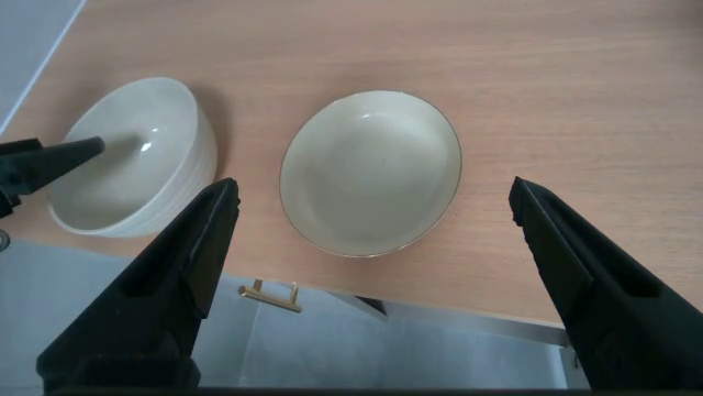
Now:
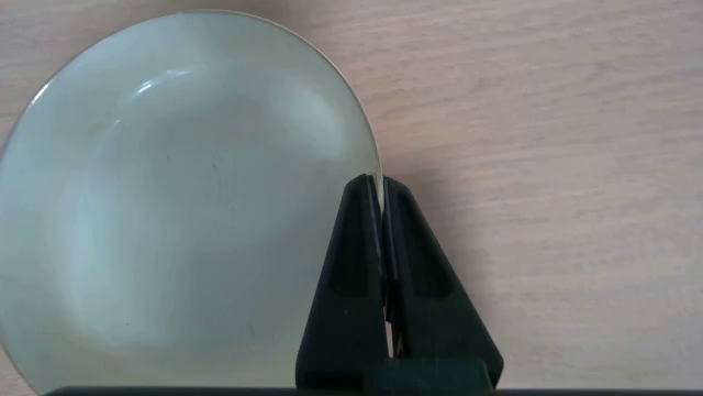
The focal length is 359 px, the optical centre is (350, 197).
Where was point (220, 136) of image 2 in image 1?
[397, 159]
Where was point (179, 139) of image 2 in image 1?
[376, 157]
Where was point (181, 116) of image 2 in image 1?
[380, 147]
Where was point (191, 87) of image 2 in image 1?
[388, 134]
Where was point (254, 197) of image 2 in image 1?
[409, 190]
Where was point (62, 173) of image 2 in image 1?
[317, 163]
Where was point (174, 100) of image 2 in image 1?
[378, 139]
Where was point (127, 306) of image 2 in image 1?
[332, 230]
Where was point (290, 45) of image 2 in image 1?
[444, 123]
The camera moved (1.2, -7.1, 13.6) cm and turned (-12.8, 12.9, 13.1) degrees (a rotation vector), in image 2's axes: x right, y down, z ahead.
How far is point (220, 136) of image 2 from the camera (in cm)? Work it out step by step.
Same point in image 1: (397, 159)
Lens distortion: small
Corrected for the turn = (397, 159) rotated by (12.8, -12.9, -13.1) degrees = (297, 74)
Shift in x = 297 - 220 = 77 px
Pixels from centre = 297 - 350 = -53 px
Depth = (focal length × move right - pixels from centre × move ahead) / shift = (359 × 1.2 - (-53) × 13.6) / 77 = (430.8 - (-720.8)) / 77 = 1151.6 / 77 = 15.0 cm
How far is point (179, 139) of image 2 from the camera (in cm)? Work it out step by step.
Same point in image 1: (376, 157)
Lens distortion: small
Corrected for the turn = (376, 157) rotated by (12.8, -12.9, -13.1) degrees = (274, 76)
Shift in x = 274 - 179 = 95 px
Pixels from centre = 274 - 350 = -76 px
Depth = (focal length × move right - pixels from centre × move ahead) / shift = (359 × 1.2 - (-76) × 13.6) / 95 = (430.8 - (-1033.6)) / 95 = 1464.4 / 95 = 15.4 cm
